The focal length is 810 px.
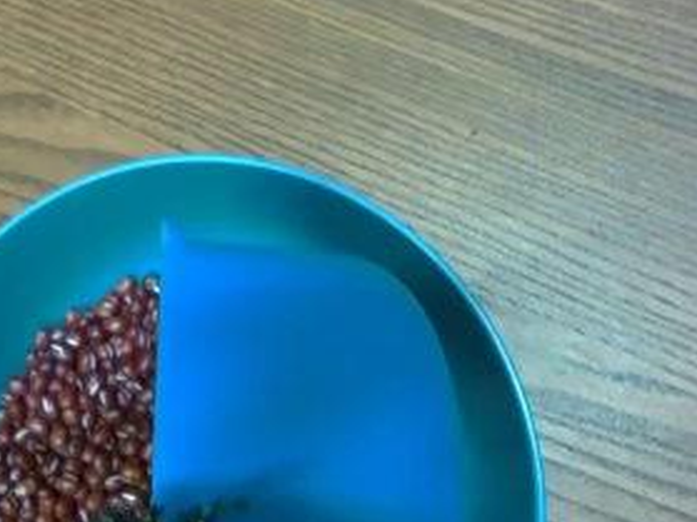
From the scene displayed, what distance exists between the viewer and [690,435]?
291mm

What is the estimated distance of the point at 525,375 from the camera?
0.971 ft

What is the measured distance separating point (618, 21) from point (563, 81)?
2.9 centimetres

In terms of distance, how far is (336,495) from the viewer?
10.9 centimetres

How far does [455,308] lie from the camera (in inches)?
8.05

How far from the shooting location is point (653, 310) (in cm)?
29.9

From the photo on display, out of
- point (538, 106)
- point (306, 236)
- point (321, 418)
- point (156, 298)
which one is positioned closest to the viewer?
point (321, 418)

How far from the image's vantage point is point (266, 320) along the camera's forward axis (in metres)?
0.121

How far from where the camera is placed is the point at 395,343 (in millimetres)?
127

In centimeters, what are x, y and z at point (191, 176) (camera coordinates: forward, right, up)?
(22.0, -4.3, 2.3)

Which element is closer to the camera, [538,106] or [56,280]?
[56,280]

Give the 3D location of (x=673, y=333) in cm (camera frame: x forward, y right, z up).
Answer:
(29.7, 10.5, -2.4)

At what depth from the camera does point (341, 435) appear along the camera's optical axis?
4.45 inches

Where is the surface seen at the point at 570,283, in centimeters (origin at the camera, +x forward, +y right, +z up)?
(30.1, 7.4, -0.8)

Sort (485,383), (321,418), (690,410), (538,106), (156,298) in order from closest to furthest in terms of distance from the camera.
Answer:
1. (321,418)
2. (485,383)
3. (156,298)
4. (690,410)
5. (538,106)

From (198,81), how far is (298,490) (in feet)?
0.792

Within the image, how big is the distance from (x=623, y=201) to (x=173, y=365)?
0.231 meters

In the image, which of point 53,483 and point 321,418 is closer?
point 321,418

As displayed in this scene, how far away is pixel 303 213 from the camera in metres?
0.221

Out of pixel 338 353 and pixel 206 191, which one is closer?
pixel 338 353

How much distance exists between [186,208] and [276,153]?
3.38 inches

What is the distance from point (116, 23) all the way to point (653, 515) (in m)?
0.267

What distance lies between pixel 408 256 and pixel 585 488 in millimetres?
129
